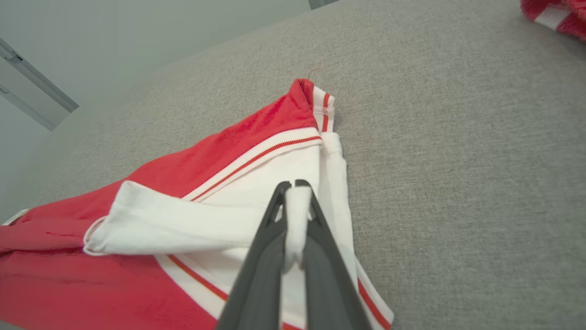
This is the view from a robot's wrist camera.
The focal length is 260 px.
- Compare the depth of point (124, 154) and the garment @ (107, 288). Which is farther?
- Point (124, 154)
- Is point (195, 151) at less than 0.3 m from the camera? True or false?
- True
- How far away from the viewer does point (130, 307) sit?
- 15.7 cm
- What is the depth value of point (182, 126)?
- 26.8 cm
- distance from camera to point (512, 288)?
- 11.1 cm
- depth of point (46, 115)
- 90.3 cm
